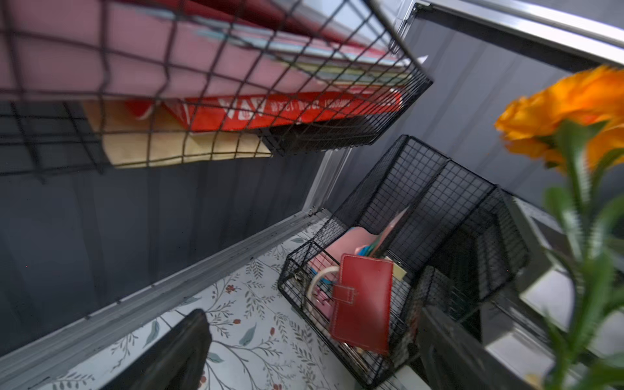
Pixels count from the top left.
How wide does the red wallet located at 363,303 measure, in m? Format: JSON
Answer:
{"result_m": 0.072}
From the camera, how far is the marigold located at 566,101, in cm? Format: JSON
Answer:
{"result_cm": 12.9}
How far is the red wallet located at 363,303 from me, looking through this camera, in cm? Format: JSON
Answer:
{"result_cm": 28.6}
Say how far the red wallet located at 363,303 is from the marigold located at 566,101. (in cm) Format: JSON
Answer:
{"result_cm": 25.7}
